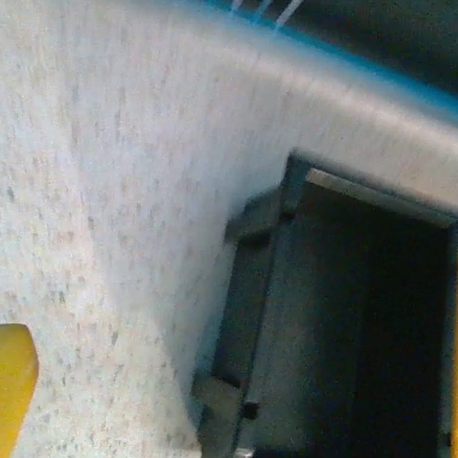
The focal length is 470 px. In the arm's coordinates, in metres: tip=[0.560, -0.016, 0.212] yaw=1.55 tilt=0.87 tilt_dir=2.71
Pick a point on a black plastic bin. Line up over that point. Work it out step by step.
Black plastic bin: at (332, 375)
Spot straight below the gripper: (109, 334)
Error right in the picture ~ 0.143 m
Error up in the picture ~ -0.026 m
Picture right, in the arm's axes = (cos(yaw), sin(yaw)) = (cos(1.55), sin(1.55)) = (0.021, 1.000)
Picture up, in the arm's axes = (-sin(yaw), cos(yaw)) = (-1.000, 0.021)
Move = error right * picture right + error up * picture up = 0.143 * (0.021, 1.000) + (-0.026) * (-1.000, 0.021) = (0.029, 0.142) m
Goal = tip + move = (0.560, -0.016) + (0.029, 0.142) = (0.589, 0.126) m
Length of the move = sqrt(0.029**2 + 0.142**2) = 0.145 m
Already lined up (within 0.02 m)? 0.145 >= 0.02, so no
